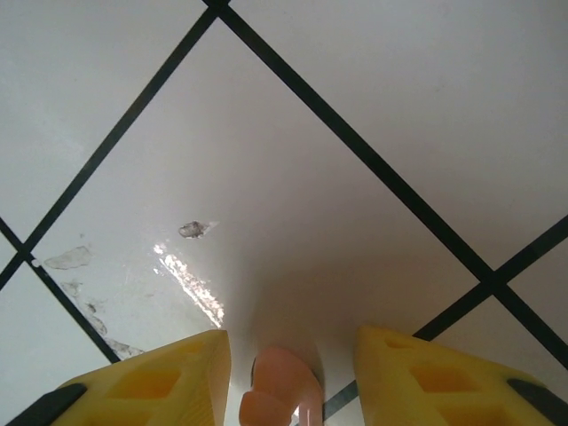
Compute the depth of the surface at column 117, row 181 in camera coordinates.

approximately 10.5 cm

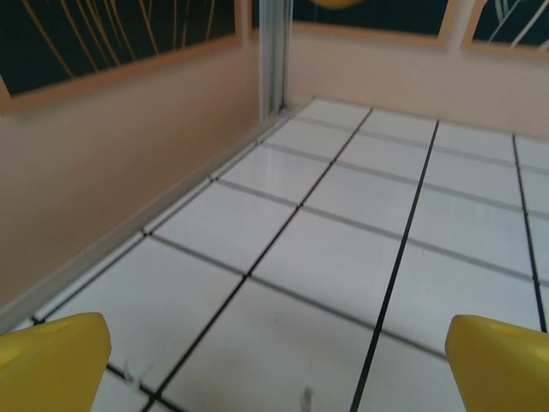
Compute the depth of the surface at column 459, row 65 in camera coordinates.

approximately 46.4 cm

